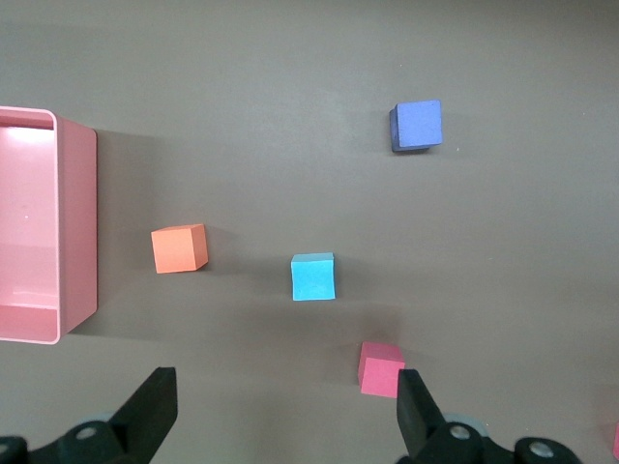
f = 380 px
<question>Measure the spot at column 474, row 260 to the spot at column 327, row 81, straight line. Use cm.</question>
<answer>35.9</answer>
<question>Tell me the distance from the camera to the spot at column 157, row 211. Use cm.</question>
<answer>59.9</answer>
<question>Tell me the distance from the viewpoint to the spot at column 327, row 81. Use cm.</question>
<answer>56.0</answer>
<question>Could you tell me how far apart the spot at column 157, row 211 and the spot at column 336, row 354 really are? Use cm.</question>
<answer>37.4</answer>
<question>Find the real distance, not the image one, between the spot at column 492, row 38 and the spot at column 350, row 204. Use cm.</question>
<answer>31.8</answer>
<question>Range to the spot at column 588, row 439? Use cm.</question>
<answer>62.8</answer>
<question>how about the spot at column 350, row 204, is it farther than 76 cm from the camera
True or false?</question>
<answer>false</answer>
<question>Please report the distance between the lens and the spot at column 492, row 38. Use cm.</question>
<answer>54.2</answer>
